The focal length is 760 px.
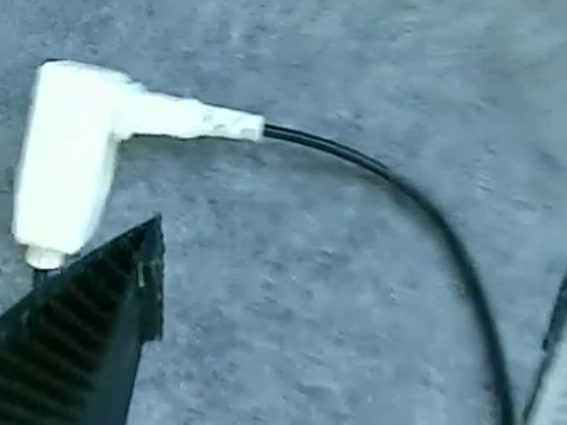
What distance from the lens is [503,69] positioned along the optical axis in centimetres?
20.4

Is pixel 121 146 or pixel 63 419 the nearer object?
pixel 63 419

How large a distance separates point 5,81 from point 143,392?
0.099 m

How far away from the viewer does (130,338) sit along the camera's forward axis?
114 mm

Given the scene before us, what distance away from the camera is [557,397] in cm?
9.4

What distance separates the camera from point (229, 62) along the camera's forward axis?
0.208 metres

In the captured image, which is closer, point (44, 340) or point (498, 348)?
point (44, 340)

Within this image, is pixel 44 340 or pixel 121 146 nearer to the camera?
pixel 44 340

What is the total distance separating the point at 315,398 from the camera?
22.2 cm

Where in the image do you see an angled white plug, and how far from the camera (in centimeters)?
[69,158], 19.0 centimeters

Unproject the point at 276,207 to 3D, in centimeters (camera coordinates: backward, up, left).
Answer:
(-21.3, 0.1, 0.2)

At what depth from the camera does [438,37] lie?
0.203 m

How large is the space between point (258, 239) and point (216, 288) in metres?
0.019

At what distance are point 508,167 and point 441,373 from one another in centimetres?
5.9

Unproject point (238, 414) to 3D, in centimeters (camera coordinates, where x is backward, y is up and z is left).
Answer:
(-22.4, -5.8, 1.3)

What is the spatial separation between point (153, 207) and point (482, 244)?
90 millimetres

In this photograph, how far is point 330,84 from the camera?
0.679ft

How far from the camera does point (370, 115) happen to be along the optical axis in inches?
8.17
